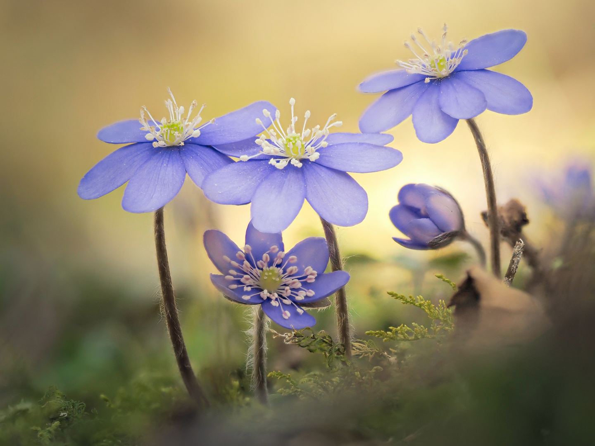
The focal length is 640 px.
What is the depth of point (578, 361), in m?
0.062
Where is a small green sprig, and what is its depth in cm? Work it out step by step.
Location: (419, 330)
Edges: (366, 333), (451, 313)
Size in the image = √((451 - 366)² + (333 - 313)²) = 87 px
Physical size ≈ 1.1 cm
Distance from the camera = focal length · physical size / size in the image = 640 · 1.1 / 87 = 8.1 cm
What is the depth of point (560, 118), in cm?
11.4
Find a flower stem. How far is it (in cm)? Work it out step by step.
Location: (172, 316)
Edges: (155, 211), (201, 409)
Size in the image = √((201 - 155)² + (409 - 211)²) = 203 px
Physical size ≈ 2.9 cm
Distance from the camera = focal length · physical size / size in the image = 640 · 2.9 / 203 = 9.1 cm
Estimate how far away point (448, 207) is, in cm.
9.5
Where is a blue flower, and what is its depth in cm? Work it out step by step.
Location: (300, 173)
Edges: (204, 183), (402, 159)
Size in the image = √((402 - 204)² + (183 - 159)²) = 199 px
Physical size ≈ 2.7 cm
Distance from the camera = focal length · physical size / size in the image = 640 · 2.7 / 199 = 8.7 cm
